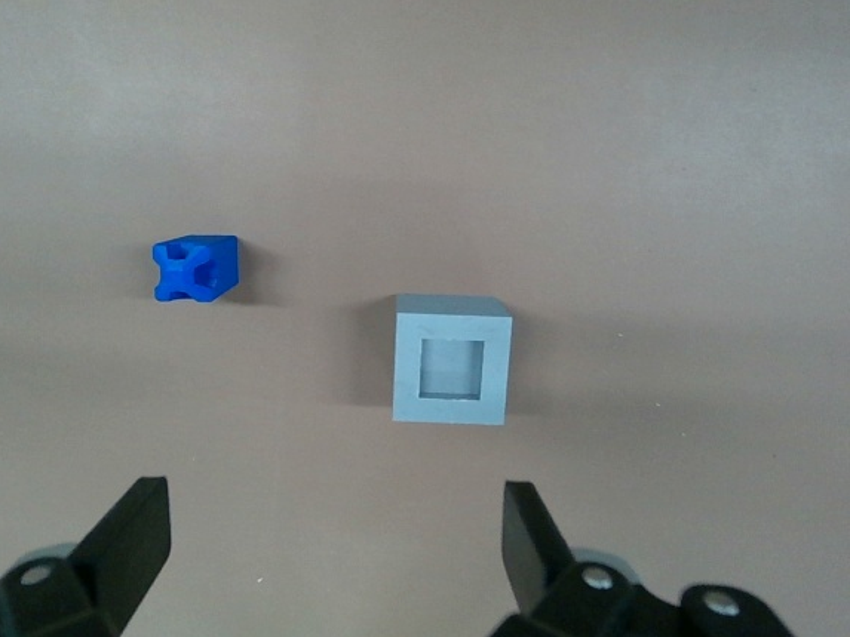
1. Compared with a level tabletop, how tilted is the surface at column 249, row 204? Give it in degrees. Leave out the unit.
0
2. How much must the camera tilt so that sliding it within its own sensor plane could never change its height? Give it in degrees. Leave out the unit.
14
